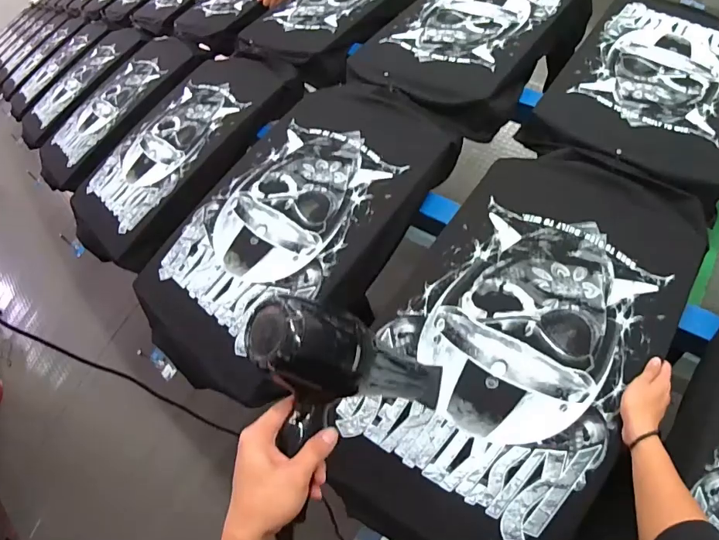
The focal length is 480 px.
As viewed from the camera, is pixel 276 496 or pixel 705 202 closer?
pixel 276 496

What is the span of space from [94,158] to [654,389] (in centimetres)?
149.8

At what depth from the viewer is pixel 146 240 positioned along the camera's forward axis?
3.293ft

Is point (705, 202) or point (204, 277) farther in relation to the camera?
point (204, 277)

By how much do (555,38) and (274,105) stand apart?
0.74 metres

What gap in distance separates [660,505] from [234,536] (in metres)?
0.42

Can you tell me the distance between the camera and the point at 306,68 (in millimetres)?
1179

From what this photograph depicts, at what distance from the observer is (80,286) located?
201.1 centimetres

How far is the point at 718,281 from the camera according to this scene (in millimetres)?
1271

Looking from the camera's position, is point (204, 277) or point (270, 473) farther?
point (204, 277)

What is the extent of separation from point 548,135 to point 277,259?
0.55m

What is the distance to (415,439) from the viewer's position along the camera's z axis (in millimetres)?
629

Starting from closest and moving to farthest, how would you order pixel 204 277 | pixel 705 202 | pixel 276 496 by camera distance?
pixel 276 496, pixel 705 202, pixel 204 277

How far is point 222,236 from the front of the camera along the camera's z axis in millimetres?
928

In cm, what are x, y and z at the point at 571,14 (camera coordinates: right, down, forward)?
(54.7, -68.0, 104.7)

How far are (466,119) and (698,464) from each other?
779mm

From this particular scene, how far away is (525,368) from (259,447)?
39.5 cm

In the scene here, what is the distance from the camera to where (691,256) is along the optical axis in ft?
2.05

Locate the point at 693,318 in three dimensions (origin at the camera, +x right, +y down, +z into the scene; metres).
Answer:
(0.507, 0.093, 0.605)

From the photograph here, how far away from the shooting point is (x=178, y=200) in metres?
1.03

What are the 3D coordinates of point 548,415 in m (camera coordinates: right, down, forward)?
(0.243, 0.203, 0.586)

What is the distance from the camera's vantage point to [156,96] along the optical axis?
53.16 inches

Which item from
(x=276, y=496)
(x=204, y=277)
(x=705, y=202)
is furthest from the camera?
(x=204, y=277)
